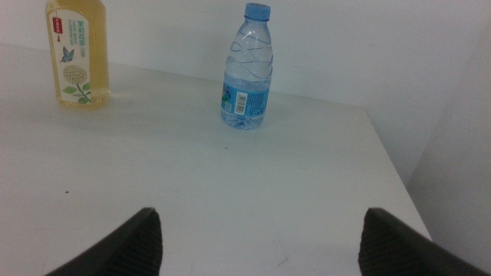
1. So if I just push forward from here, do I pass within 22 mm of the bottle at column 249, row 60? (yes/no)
yes
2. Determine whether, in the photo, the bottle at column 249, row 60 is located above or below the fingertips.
above
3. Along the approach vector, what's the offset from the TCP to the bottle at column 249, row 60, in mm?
352
